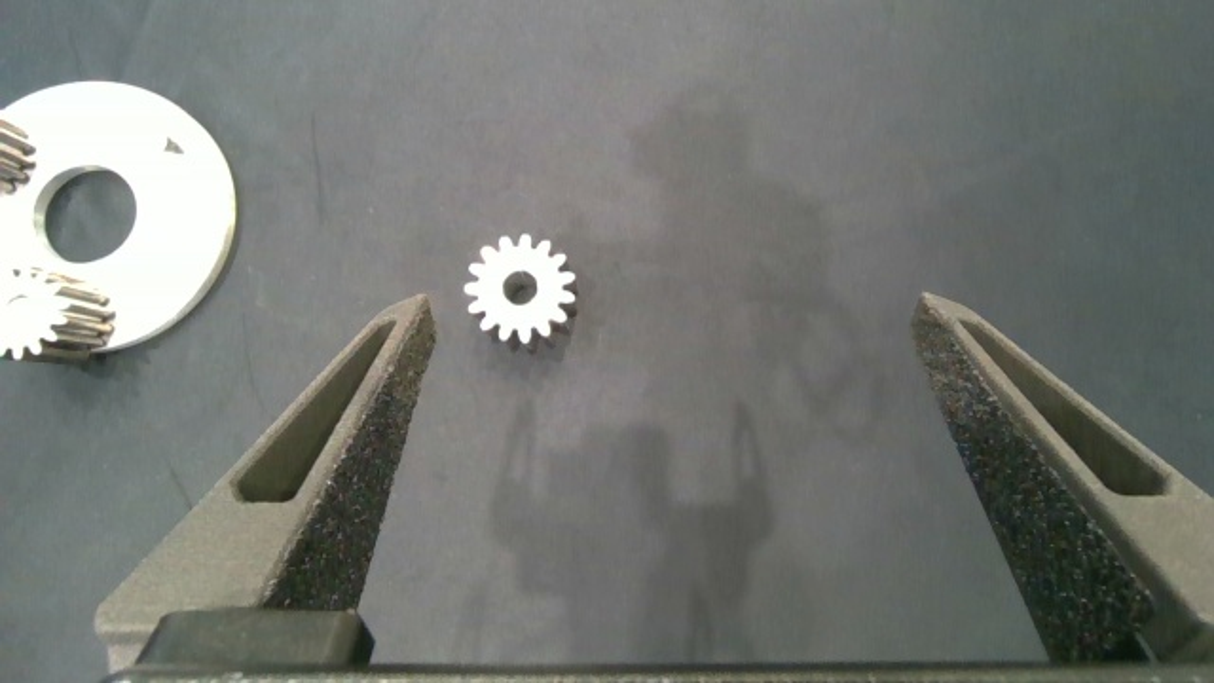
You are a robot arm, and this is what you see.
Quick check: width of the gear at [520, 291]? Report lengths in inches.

1.9 inches

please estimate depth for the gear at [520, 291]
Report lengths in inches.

11.7 inches

